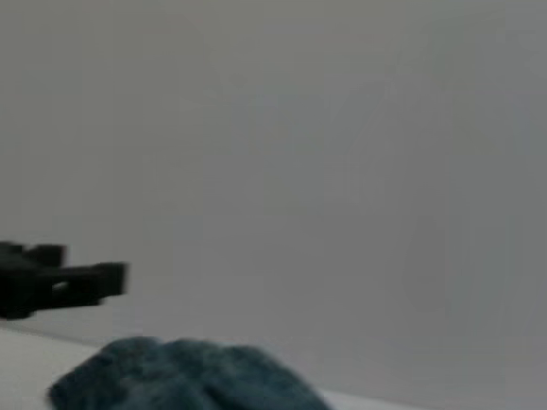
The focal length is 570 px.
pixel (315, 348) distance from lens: 0.479 m
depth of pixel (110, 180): 0.506 m
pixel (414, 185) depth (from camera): 0.428 m
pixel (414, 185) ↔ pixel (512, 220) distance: 0.071 m
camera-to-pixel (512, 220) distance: 0.406 m
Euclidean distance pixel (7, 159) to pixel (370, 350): 0.364 m
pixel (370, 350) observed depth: 0.461 m
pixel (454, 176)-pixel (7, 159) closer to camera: pixel (454, 176)
